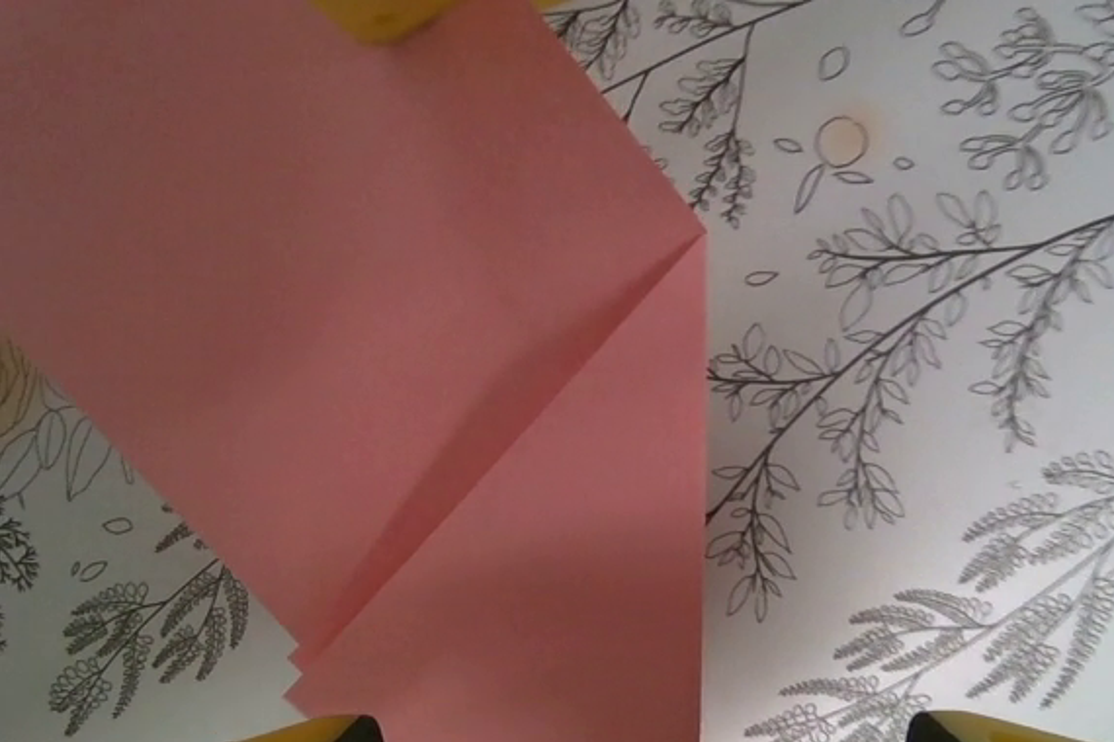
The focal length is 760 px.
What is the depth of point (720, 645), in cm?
14.2
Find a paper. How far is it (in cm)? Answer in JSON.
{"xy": [296, 245], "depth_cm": 12.5}
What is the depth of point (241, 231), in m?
0.124
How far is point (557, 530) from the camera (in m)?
0.131
